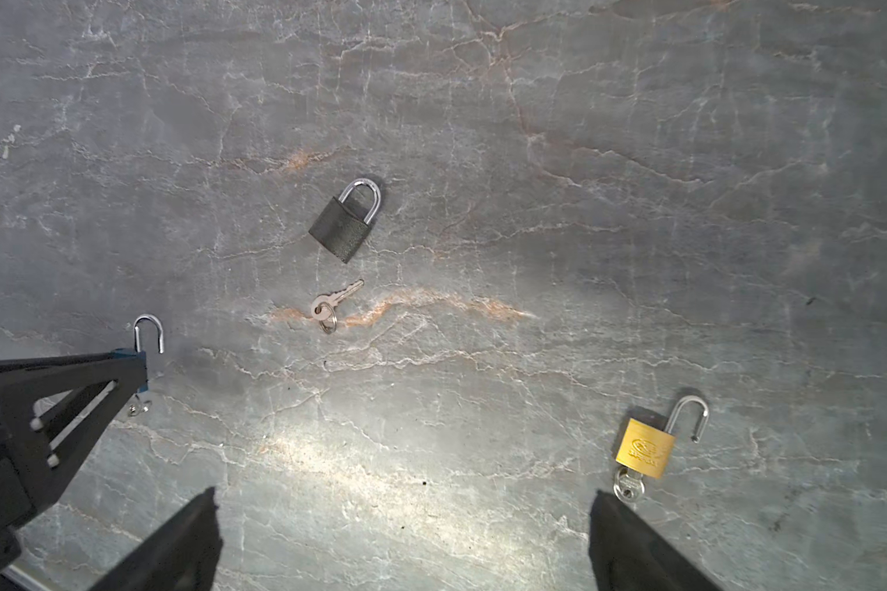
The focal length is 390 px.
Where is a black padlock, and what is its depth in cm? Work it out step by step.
Location: (340, 231)
Endpoints: (326, 248), (375, 183)
Size in pixels = √((375 − 326)² + (248 − 183)²) = 81 px
Actual size ≈ 5.2 cm
Depth = focal length × actual size ÷ size in pixels = 390 × 5.2 ÷ 81 = 25.0 cm
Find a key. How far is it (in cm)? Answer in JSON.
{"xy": [325, 303], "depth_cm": 26.1}
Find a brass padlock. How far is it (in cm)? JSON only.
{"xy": [647, 444], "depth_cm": 21.4}
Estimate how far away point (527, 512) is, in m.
0.23
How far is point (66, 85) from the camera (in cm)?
31.8
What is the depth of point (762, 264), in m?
0.22
